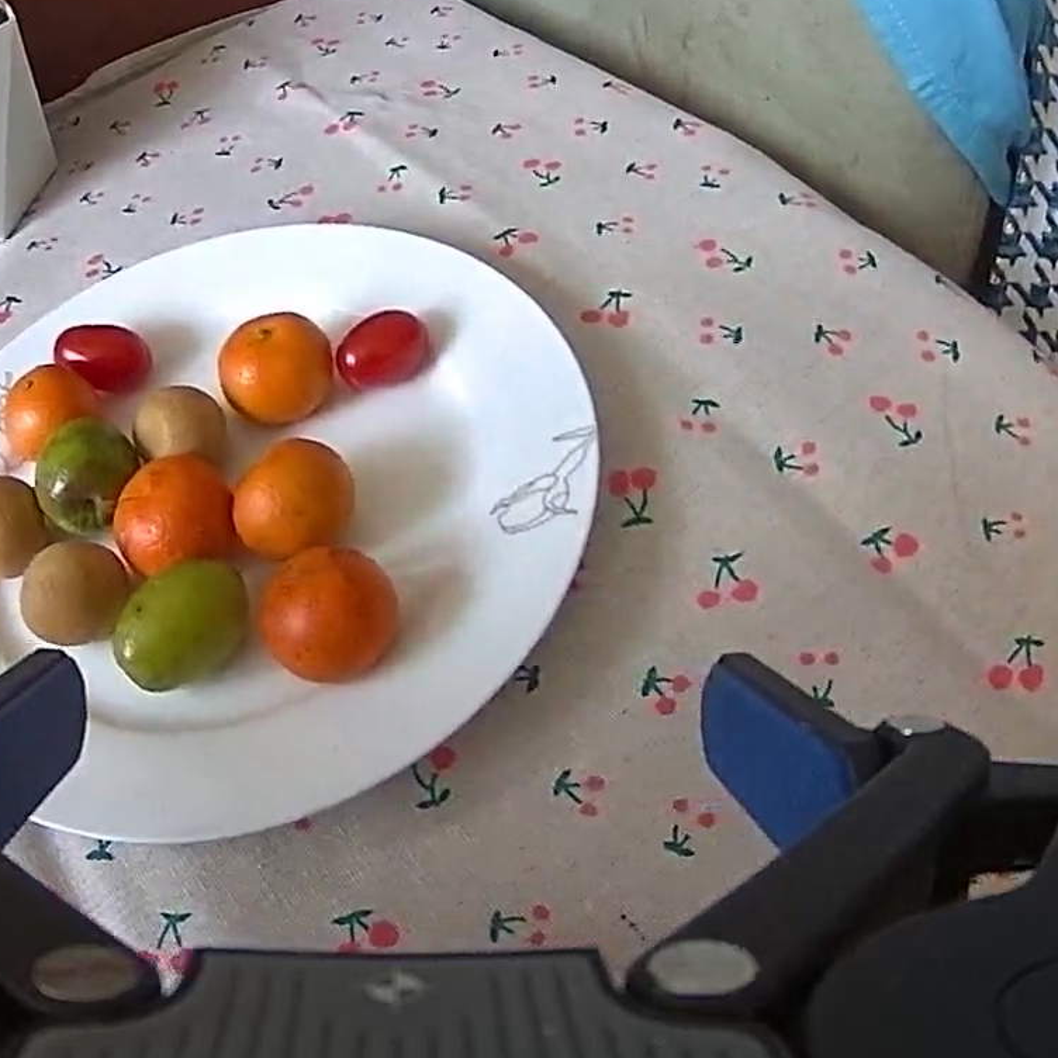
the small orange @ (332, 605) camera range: 226 mm
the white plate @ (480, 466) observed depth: 272 mm
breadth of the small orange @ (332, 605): 32 mm
